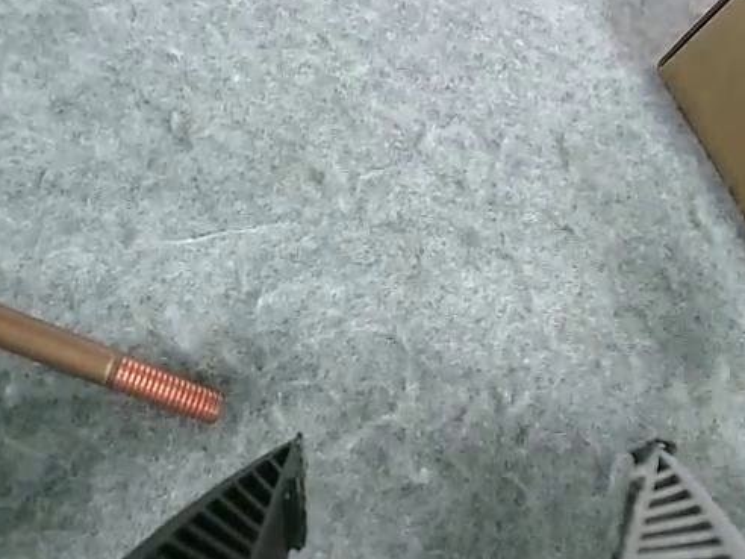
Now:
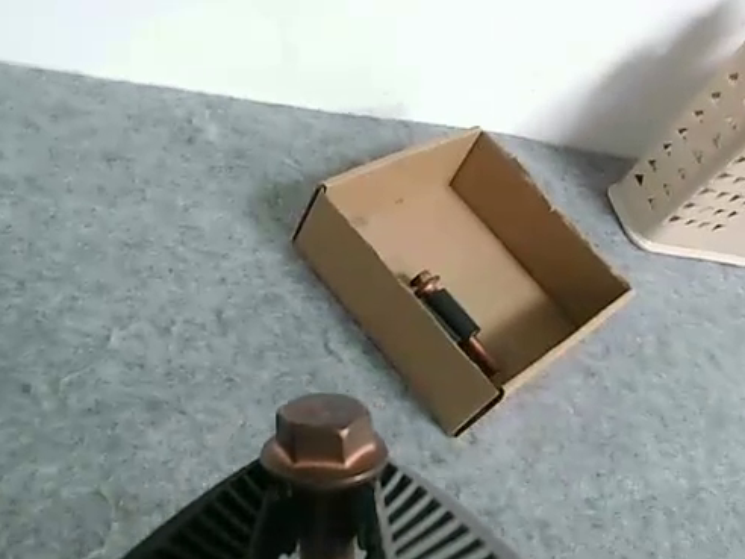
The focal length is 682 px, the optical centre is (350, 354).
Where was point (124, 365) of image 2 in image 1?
[438, 177]
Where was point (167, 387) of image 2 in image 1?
[488, 219]
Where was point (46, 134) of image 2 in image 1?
out of view
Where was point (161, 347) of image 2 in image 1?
[485, 164]
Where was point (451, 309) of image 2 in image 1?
out of view
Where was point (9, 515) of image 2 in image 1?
[280, 339]
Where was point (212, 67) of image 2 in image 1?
out of view
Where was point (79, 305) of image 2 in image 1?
[389, 83]
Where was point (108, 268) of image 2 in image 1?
[428, 45]
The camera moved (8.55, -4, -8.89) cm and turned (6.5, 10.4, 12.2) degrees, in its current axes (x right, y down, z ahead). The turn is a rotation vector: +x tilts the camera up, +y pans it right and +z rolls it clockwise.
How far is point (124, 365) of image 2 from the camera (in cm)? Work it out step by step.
Match in image 1: (438, 177)
Lens distortion: small
Corrected for the turn = (438, 177) rotated by (-6.5, -10.4, -12.2) degrees = (284, 256)
Disparity in x = 284 - 124 = 160 px
Pixels from centre = 284 - 350 = -66 px
Depth = (focal length × move right - pixels from centre × move ahead) / disparity = (682 × 8.55 - (-66) × (-8.89)) / 160 = (5831.1 - 586.74) / 160 = 5244.36 / 160 = 32.8 cm
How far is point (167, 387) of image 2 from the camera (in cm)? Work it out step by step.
Match in image 1: (488, 219)
Lens distortion: small
Corrected for the turn = (488, 219) rotated by (-6.5, -10.4, -12.2) degrees = (340, 287)
Disparity in x = 340 - 167 = 173 px
Pixels from centre = 340 - 350 = -10 px
Depth = (focal length × move right - pixels from centre × move ahead) / disparity = (682 × 8.55 - (-10) × (-8.89)) / 173 = (5831.1 - 88.9) / 173 = 5742.2 / 173 = 33.2 cm
